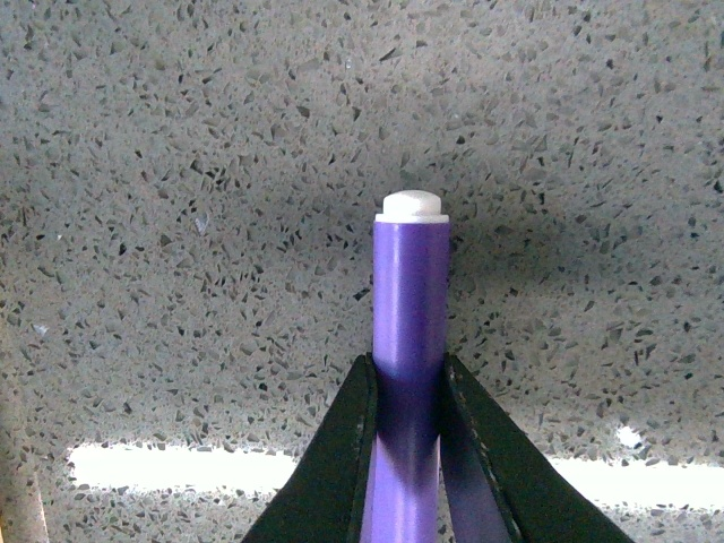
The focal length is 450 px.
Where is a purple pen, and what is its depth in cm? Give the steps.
Location: (411, 225)
Edge pixels: (375, 365), (442, 368)
Apparent size = √((442 - 375)² + (368 - 365)²) = 67 px
Physical size ≈ 1.4 cm
Depth = focal length · physical size / apparent size = 450 · 1.4 / 67 = 9.4 cm
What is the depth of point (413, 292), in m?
0.090
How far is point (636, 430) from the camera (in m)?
0.104
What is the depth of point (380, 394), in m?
0.095
